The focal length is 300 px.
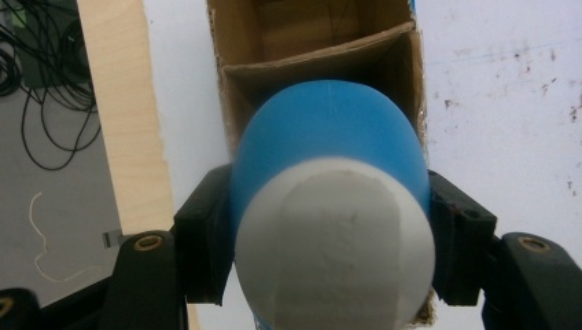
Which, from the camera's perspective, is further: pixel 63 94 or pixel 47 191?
pixel 47 191

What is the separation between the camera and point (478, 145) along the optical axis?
0.949 feet

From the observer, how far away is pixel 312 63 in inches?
5.94

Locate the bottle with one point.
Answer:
[330, 147]

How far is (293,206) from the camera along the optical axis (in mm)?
60

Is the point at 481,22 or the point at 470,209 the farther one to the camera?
the point at 481,22

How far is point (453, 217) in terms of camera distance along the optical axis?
75mm

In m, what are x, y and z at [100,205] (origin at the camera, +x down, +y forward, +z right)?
(0.162, 1.173, -0.751)

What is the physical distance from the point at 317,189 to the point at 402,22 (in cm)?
12.9

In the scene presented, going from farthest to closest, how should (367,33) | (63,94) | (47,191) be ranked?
(47,191) > (63,94) > (367,33)

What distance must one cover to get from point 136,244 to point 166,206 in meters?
0.324

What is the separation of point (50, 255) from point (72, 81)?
29.04 inches

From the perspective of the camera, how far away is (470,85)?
11.15 inches

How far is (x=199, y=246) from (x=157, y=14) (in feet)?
1.091

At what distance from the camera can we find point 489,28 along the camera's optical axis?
27.6 cm

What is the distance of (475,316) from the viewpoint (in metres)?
0.314

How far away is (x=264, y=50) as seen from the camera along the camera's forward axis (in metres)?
0.299

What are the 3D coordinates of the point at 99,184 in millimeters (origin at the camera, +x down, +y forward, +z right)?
(79, 1163, -750)
